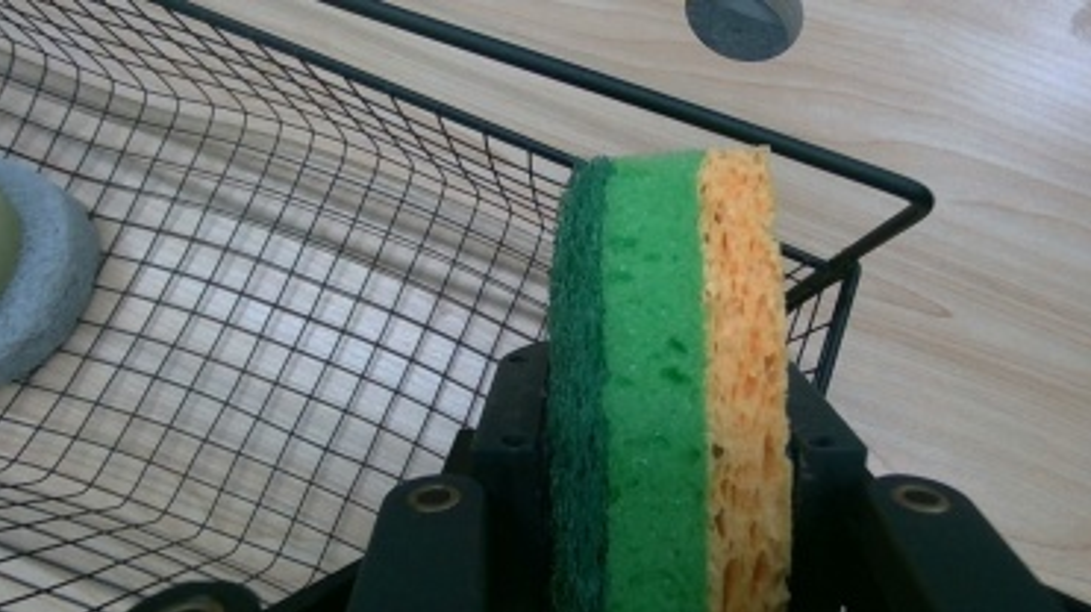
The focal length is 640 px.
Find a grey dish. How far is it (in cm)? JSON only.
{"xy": [22, 289], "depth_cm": 20.0}
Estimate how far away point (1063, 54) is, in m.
0.266
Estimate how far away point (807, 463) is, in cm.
7.6
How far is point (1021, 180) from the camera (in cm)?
25.2
